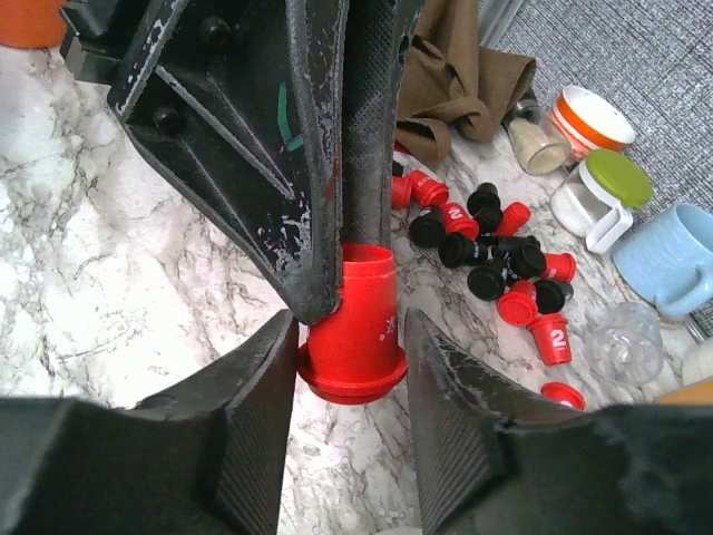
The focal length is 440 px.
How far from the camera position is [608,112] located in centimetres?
59.6

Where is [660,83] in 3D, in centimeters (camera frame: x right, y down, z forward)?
(39.6, -24.5, 56.8)

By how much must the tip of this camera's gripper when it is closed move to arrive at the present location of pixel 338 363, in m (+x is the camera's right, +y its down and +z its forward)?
(0.000, 0.010, -0.020)

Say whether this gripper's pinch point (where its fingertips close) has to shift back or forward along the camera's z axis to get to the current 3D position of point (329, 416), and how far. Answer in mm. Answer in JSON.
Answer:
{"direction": "forward", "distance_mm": 172}

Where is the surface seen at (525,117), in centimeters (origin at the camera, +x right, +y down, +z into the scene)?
(22.9, -21.0, 59.9)

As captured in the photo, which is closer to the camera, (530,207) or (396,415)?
(396,415)

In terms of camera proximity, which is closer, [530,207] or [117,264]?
[117,264]

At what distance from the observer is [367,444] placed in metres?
0.32

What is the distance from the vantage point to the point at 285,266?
12.4 centimetres

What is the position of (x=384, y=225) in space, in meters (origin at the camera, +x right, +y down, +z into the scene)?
(0.008, -0.014, 0.140)

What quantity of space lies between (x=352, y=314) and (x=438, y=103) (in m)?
0.50

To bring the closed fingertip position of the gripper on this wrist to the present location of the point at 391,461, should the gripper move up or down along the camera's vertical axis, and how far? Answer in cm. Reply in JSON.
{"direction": "down", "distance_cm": 12.1}

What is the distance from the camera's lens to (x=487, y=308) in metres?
0.43

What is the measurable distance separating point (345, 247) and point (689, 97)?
2.021 feet

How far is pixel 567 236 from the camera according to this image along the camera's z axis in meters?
0.54

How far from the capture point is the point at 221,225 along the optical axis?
128 millimetres

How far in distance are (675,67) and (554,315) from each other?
0.40 m

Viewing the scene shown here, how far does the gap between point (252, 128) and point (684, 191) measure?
25.05 inches

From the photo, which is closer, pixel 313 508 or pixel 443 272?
pixel 313 508

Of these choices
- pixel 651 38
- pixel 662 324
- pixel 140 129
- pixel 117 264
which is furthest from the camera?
pixel 651 38

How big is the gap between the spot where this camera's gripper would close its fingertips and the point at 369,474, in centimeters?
20.2

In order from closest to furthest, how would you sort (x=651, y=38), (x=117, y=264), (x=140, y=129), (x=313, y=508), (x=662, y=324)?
(x=140, y=129) → (x=313, y=508) → (x=117, y=264) → (x=662, y=324) → (x=651, y=38)

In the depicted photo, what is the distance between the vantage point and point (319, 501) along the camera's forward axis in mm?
287

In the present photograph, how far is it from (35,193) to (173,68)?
0.31 meters

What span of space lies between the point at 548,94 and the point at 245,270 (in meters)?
0.60

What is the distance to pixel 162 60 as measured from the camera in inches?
4.39

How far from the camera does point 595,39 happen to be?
2.058ft
